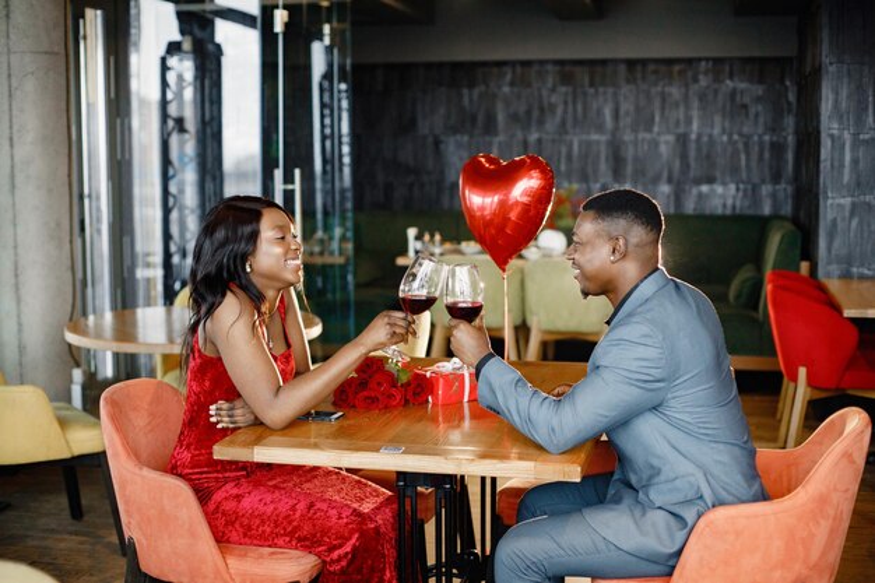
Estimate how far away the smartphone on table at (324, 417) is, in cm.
254.6
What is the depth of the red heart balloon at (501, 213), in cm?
295.7
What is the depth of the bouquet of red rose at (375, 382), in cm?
267.4
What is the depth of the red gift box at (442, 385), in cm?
270.5
